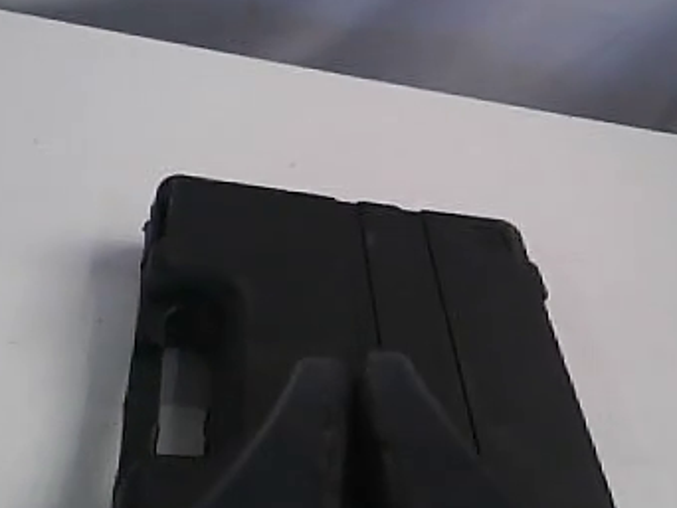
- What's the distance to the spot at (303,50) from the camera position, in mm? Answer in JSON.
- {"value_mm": 974}
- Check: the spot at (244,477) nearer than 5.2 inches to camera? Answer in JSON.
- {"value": true}
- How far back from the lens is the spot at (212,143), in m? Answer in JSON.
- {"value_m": 0.650}
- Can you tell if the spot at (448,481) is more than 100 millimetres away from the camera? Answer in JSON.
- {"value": false}
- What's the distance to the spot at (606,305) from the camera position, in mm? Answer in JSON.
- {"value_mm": 620}
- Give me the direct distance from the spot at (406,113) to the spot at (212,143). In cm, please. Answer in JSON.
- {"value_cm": 16.2}
